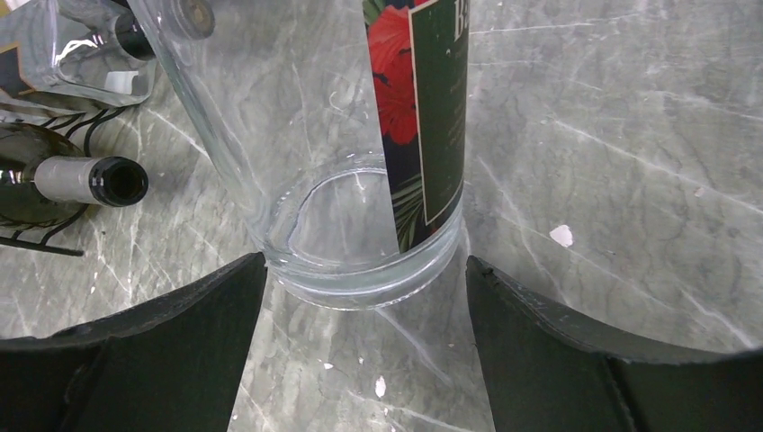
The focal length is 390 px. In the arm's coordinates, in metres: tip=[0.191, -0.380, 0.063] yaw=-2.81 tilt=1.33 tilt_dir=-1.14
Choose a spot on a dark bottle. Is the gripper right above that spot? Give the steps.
Dark bottle: at (54, 180)
Going straight down, the gripper lands at: (397, 287)
Gap right in the picture ≈ -0.194 m
Gap up in the picture ≈ 0.066 m
Picture right, in the arm's axes = (cos(yaw), sin(yaw)) = (cos(-2.81), sin(-2.81)) = (-0.946, -0.326)
Picture up, in the arm's axes = (-sin(yaw), cos(yaw)) = (0.326, -0.946)
Move = gap right × picture right + gap up × picture up = -0.194 × (-0.946, -0.326) + 0.066 × (0.326, -0.946) = (0.205, 0.001) m
Goal = tip + move = (0.191, -0.380) + (0.205, 0.001) = (0.396, -0.379) m
Length of the move = √(0.205² + 0.001²) = 0.205 m
Lined up (within 0.02 m)? 0.205 ≥ 0.02, so no
